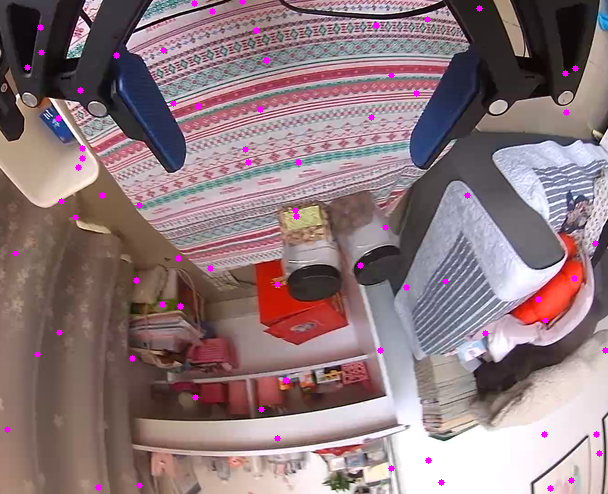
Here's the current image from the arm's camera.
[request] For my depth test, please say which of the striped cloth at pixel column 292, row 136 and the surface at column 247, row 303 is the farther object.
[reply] My answer is the surface at column 247, row 303.
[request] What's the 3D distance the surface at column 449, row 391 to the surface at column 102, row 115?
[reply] Roughly 113.8 cm.
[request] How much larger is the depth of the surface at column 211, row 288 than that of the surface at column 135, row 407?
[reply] The gap is 46.9 cm.
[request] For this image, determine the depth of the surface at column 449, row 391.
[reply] Approximately 83.5 cm.
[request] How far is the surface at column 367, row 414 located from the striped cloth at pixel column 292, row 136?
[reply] Close to 78.1 cm.
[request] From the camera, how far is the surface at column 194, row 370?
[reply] Looks like 121.1 cm.
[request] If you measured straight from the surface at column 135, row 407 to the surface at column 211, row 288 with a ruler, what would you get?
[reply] approx 68.7 cm
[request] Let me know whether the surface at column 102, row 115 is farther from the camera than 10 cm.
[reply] No.
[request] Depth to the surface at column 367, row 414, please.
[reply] About 72.7 cm from the camera.
